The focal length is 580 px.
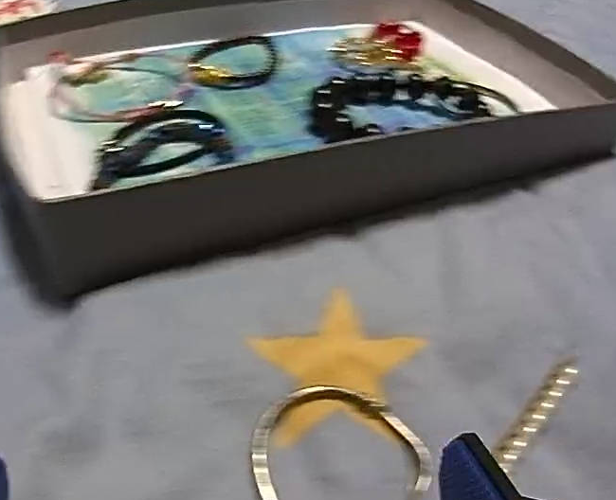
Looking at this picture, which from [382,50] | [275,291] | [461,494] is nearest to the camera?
[461,494]

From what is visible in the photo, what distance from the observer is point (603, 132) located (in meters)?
0.268

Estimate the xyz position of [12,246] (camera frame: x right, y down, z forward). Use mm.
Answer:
(-100, -2, 181)

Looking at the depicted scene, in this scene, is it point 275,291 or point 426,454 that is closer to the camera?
point 426,454

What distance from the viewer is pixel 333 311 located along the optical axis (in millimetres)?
178

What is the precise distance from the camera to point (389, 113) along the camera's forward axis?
0.933 feet

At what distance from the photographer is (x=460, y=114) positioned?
0.290m

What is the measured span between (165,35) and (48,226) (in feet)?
0.683

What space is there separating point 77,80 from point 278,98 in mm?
107

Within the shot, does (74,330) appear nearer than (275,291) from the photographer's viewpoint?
Yes

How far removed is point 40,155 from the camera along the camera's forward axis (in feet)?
0.743

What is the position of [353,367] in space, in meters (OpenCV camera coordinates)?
(0.014, 0.034, 0.166)

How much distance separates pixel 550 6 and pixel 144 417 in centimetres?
58.9

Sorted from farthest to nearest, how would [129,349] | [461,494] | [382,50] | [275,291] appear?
[382,50] → [275,291] → [129,349] → [461,494]

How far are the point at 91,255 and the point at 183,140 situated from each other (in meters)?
0.094

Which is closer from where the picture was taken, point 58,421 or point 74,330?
point 58,421

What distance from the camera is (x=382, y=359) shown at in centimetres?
16.9

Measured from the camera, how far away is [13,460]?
0.396 ft

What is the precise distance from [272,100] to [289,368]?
16.2 centimetres

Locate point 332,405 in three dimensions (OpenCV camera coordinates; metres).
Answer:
(0.007, 0.043, 0.157)

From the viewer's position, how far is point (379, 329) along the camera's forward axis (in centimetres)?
17.7

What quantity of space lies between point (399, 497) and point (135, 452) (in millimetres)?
69

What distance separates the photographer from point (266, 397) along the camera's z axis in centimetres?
15.3
